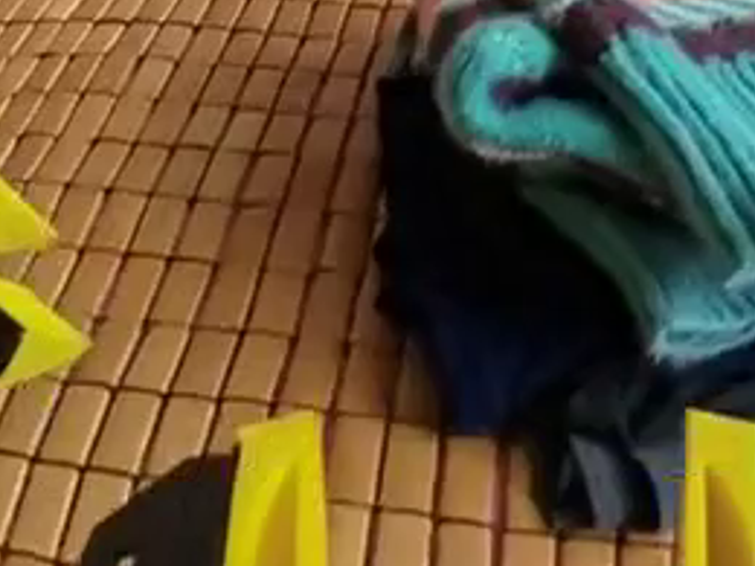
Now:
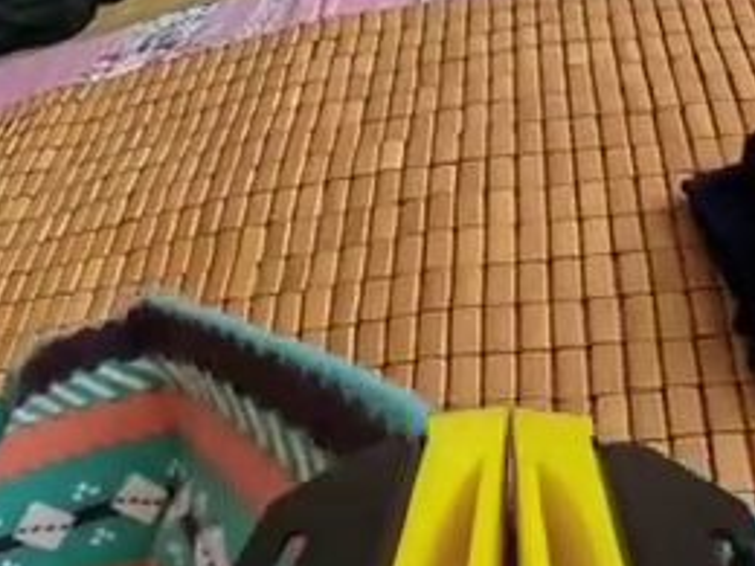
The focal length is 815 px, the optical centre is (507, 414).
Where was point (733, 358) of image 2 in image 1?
[353, 307]
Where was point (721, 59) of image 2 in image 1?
out of view
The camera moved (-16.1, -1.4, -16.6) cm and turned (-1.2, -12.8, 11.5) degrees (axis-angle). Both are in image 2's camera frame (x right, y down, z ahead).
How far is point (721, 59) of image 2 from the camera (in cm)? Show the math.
Match in image 1: out of view, so can't triangulate
Depth by eye ≈ 75.7 cm
